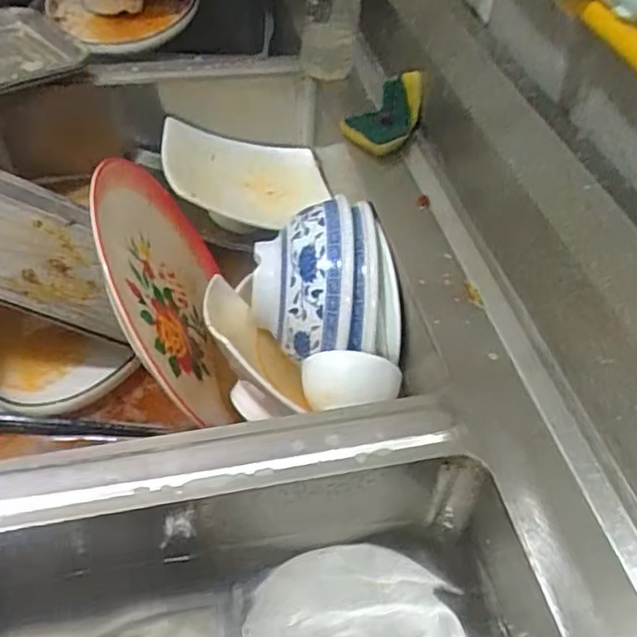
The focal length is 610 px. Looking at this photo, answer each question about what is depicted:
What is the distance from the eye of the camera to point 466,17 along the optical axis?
0.596 metres

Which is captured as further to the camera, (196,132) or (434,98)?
(196,132)

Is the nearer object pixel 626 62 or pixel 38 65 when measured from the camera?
pixel 626 62

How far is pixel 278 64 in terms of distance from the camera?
2.494ft

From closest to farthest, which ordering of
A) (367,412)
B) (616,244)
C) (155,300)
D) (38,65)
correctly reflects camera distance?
1. (616,244)
2. (367,412)
3. (155,300)
4. (38,65)

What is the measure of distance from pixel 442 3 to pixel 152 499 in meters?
0.531

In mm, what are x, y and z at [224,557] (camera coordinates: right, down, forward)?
(-70, 179, 460)

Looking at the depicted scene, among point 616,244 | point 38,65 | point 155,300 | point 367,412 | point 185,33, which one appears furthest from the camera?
point 185,33

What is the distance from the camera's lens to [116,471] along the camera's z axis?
39.6 centimetres

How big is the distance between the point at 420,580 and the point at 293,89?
59.1 cm

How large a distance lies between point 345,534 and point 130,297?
10.08 inches

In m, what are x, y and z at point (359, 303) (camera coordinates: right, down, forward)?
(0.037, -0.014, 0.549)

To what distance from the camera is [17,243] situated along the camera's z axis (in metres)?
0.589

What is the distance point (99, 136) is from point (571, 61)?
21.38 inches

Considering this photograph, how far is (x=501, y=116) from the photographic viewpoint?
1.695 feet

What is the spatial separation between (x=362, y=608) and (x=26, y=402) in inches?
13.54

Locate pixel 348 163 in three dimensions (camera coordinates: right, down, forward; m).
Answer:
(0.039, -0.205, 0.810)

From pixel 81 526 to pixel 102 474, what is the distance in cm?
3.3

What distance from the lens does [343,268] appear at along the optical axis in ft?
1.788

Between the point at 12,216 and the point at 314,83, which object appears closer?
the point at 12,216

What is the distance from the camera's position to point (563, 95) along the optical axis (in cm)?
49.8

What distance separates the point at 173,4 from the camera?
3.013 ft

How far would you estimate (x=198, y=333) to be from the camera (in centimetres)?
60.5
